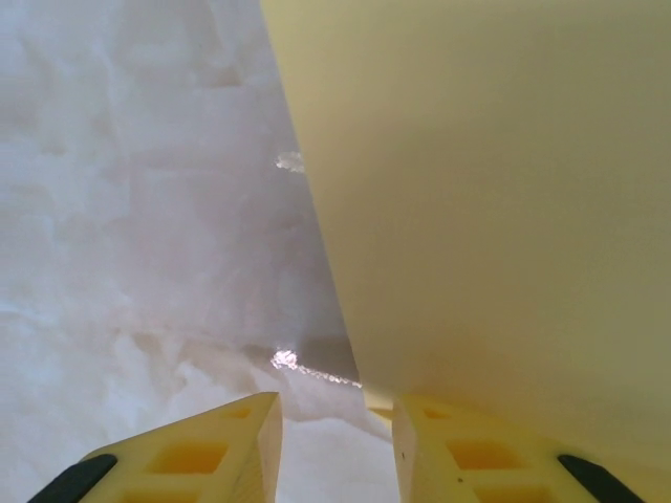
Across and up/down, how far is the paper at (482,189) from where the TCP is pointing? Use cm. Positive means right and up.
3.0, 4.8
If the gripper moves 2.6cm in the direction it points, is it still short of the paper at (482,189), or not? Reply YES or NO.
NO
